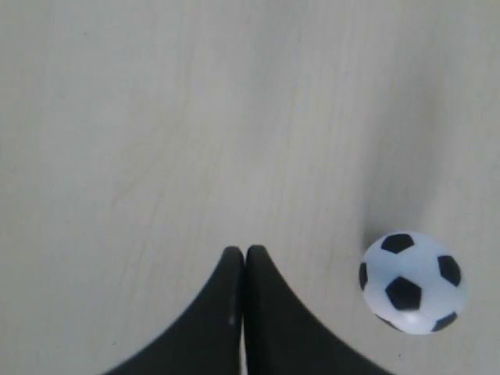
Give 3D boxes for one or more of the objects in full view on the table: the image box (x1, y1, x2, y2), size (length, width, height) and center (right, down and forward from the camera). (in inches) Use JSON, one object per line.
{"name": "black and white ball", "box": [359, 232, 466, 334], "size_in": [1.2, 1.0, 1.4], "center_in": [2.1, 1.2, 5.5]}

